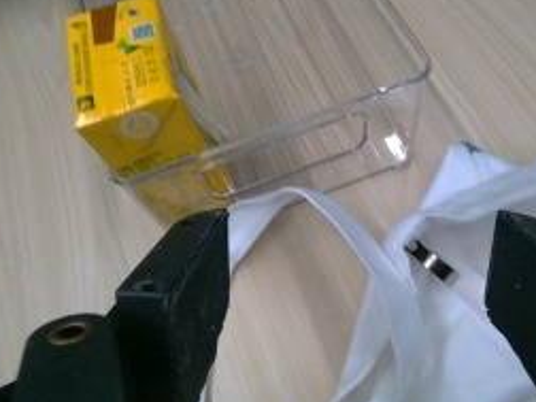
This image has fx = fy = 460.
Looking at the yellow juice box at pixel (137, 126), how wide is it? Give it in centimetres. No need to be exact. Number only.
4
